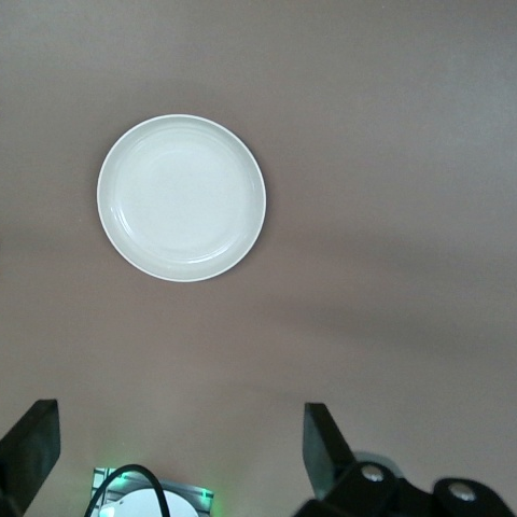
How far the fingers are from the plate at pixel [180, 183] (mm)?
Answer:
Distance from the claw tips to the plate at pixel [180, 183] is estimated at 373 mm.
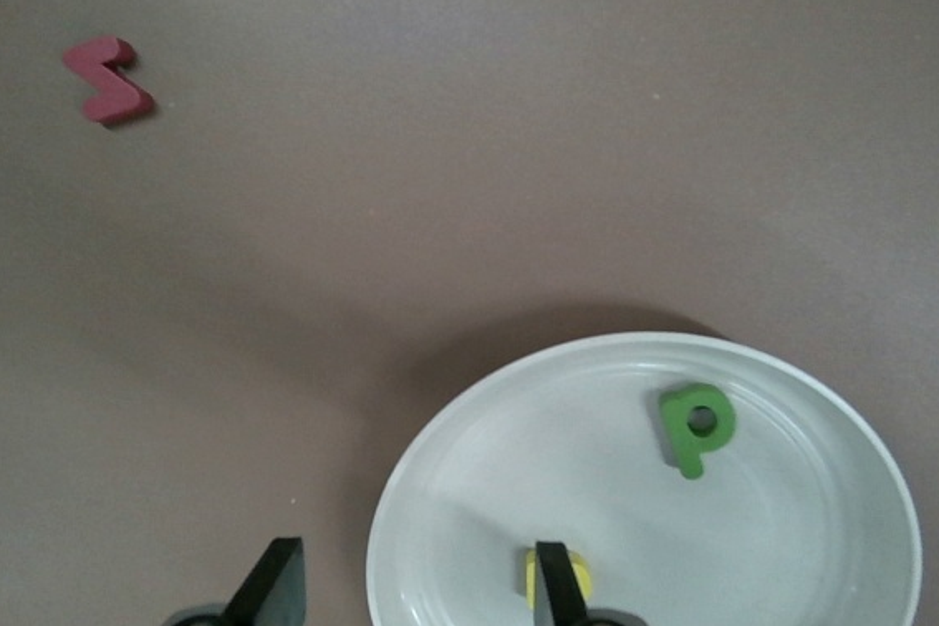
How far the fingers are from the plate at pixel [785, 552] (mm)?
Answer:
Distance from the claw tips to the plate at pixel [785, 552] is estimated at 161 mm.
